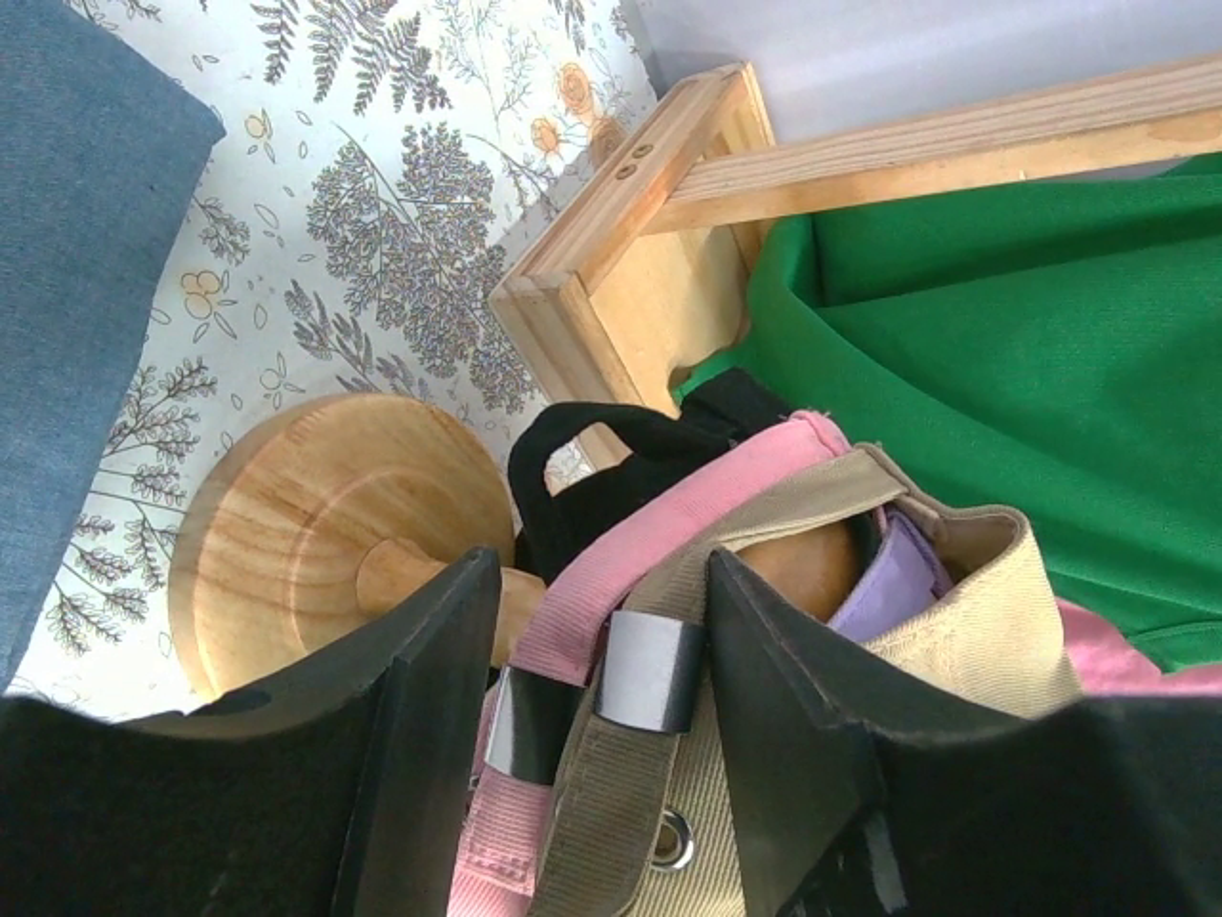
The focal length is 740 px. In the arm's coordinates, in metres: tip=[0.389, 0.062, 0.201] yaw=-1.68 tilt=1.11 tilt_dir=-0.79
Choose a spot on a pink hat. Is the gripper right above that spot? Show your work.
Pink hat: pixel (659, 526)
Where the gripper would land: (596, 561)
Error right in the picture ≈ 0.003 m
Error up in the picture ≈ 0.008 m
Picture right, in the arm's axes = (cos(yaw), sin(yaw)) = (cos(-1.68), sin(-1.68)) = (-0.109, -0.994)
Picture up, in the arm's axes = (-sin(yaw), cos(yaw)) = (0.994, -0.109)
Move = error right × picture right + error up × picture up = 0.003 × (-0.109, -0.994) + 0.008 × (0.994, -0.109) = (0.008, -0.004) m
Goal = tip + move = (0.389, 0.062) + (0.008, -0.004) = (0.397, 0.058) m
Distance to move = √(0.008² + (-0.004)²) = 0.009 m
Lined up (within 0.02 m)? 0.009 < 0.02, so yes
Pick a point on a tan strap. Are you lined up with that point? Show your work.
Tan strap: pixel (640, 805)
Where the gripper would land: (596, 561)
Error right in the picture ≈ -0.018 m (measured parallel to the ground, though from here the point appears right of the landing spot)
Error up in the picture ≈ -0.035 m
Picture right, in the arm's axes = (cos(yaw), sin(yaw)) = (cos(-1.68), sin(-1.68)) = (-0.109, -0.994)
Picture up, in the arm's axes = (-sin(yaw), cos(yaw)) = (0.994, -0.109)
Move = error right × picture right + error up × picture up = -0.018 × (-0.109, -0.994) + (-0.035) × (0.994, -0.109) = (-0.033, 0.022) m
Goal = tip + move = (0.389, 0.062) + (-0.033, 0.022) = (0.356, 0.084) m
Distance to move = √((-0.033)² + 0.022²) = 0.040 m
Lined up (within 0.02 m)? 0.040 ≥ 0.02, so no
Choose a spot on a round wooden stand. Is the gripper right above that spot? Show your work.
Round wooden stand: pixel (316, 545)
Where the gripper would land: (596, 561)
Error right in the picture ≈ 0.033 m (measured parallel to the ground, though from here the point appears left of the landing spot)
Error up in the picture ≈ -0.024 m (measured parallel to the ground, though from here the point appears above the landing spot)
Picture right, in the arm's axes = (cos(yaw), sin(yaw)) = (cos(-1.68), sin(-1.68)) = (-0.109, -0.994)
Picture up, in the arm's axes = (-sin(yaw), cos(yaw)) = (0.994, -0.109)
Move = error right × picture right + error up × picture up = 0.033 × (-0.109, -0.994) + (-0.024) × (0.994, -0.109) = (-0.027, -0.030) m
Goal = tip + move = (0.389, 0.062) + (-0.027, -0.030) = (0.362, 0.032) m
Distance to move = √((-0.027)² + (-0.030)²) = 0.040 m
Lined up (within 0.02 m)? 0.040 ≥ 0.02, so no
